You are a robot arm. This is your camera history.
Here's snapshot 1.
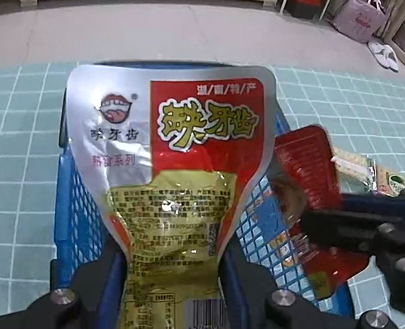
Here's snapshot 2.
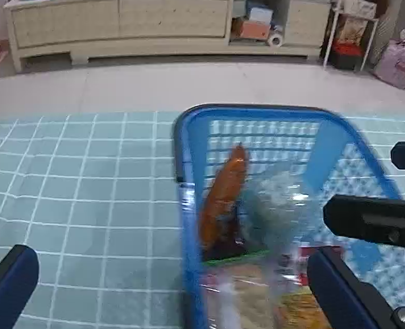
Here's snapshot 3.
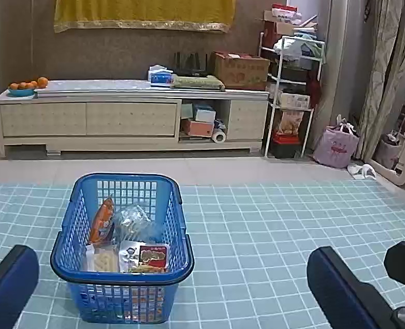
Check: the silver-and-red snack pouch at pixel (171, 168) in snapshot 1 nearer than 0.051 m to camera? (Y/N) N
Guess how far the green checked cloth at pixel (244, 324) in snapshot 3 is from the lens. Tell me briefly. I'd say 0.430 m.
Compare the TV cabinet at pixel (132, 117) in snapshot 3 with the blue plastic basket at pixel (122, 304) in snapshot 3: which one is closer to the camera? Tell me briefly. the blue plastic basket
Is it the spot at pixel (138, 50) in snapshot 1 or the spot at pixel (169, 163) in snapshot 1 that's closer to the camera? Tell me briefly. The spot at pixel (169, 163) in snapshot 1, by the look of it.
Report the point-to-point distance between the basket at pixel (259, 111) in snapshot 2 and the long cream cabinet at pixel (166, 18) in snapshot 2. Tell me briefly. approx 1.298 m
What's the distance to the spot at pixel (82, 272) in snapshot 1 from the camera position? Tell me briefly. Roughly 0.089 m.
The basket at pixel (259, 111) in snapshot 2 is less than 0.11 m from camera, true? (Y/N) N
